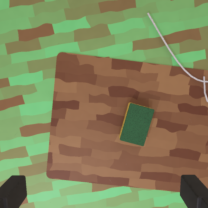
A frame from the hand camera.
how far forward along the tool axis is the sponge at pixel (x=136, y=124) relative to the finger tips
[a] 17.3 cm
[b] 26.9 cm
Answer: [b] 26.9 cm
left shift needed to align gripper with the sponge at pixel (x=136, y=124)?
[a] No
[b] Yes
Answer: [a] No
